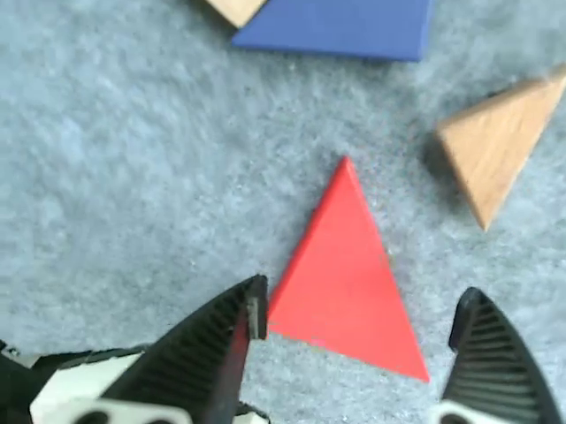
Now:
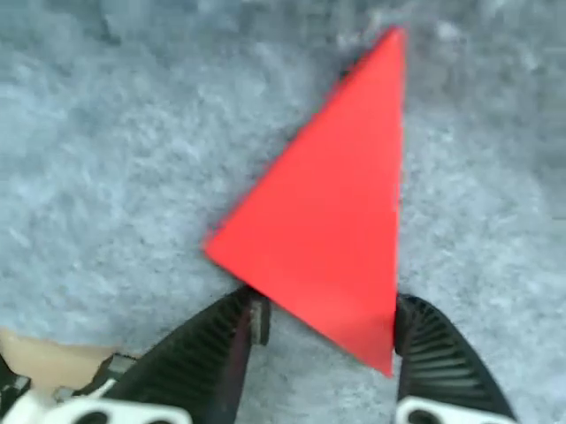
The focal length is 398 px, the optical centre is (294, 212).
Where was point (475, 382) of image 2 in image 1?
on the gripper
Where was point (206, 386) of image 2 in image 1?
on the gripper
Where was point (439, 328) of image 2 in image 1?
on the gripper
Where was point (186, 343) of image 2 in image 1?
on the gripper
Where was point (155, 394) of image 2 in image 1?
on the gripper
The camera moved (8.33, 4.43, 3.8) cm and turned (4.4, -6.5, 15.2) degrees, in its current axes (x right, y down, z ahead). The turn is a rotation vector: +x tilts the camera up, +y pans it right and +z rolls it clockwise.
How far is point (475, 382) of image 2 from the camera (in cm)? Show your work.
In image 1: it moves with the camera, so can't triangulate
Depth ≈ 8.3 cm
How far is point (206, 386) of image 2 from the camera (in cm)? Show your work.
In image 1: it moves with the camera, so can't triangulate
Depth ≈ 8.2 cm
